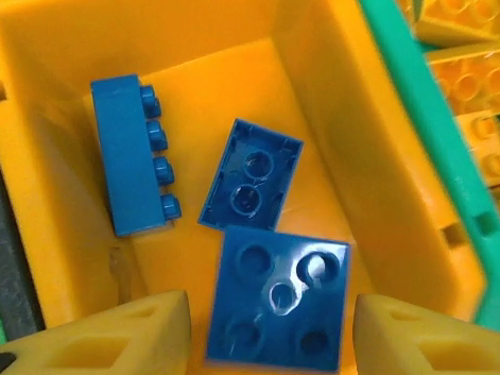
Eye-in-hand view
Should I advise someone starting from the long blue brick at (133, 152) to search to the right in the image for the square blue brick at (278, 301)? yes
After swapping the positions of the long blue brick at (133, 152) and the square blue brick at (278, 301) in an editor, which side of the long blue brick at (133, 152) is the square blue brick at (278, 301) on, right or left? left
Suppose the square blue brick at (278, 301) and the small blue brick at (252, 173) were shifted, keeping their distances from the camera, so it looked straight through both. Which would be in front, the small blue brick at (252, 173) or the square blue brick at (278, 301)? the square blue brick
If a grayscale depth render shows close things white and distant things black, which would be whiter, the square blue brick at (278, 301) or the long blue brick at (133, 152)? the square blue brick
